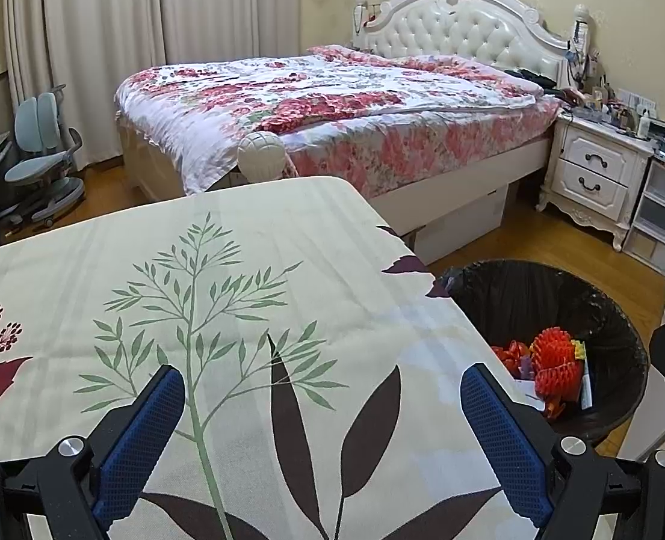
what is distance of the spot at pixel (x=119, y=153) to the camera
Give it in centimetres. 244.9 cm
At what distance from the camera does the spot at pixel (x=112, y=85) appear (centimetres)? 215.8 cm
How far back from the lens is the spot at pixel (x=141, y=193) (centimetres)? 206.3 cm
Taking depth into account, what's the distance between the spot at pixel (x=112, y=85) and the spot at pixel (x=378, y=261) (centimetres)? 282.3 cm
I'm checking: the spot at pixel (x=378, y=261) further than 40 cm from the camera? No
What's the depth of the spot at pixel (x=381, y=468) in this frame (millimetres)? 177 mm
